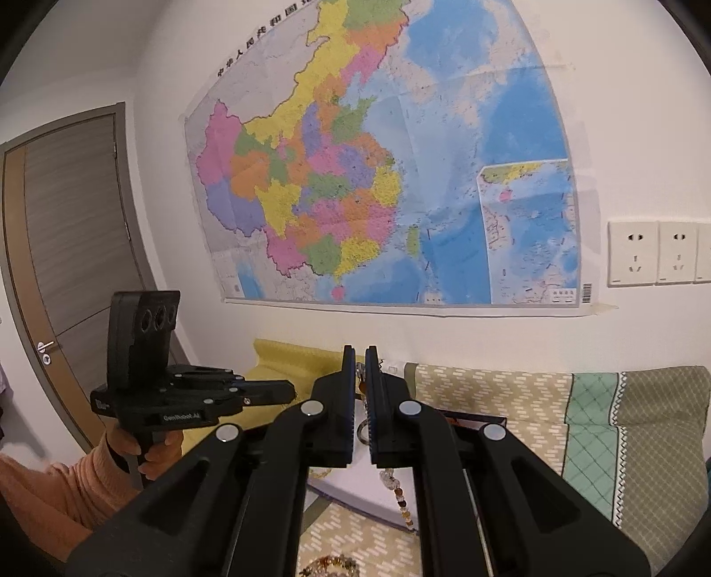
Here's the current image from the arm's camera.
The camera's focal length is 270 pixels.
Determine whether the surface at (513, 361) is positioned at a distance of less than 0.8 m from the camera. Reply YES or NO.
YES
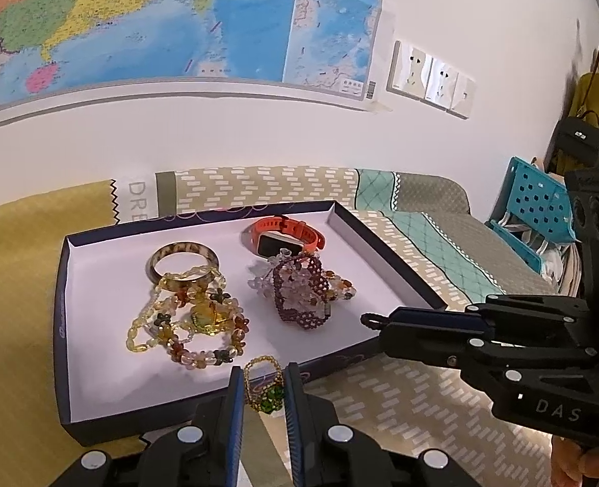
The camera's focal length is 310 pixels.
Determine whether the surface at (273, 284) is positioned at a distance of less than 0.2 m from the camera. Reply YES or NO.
NO
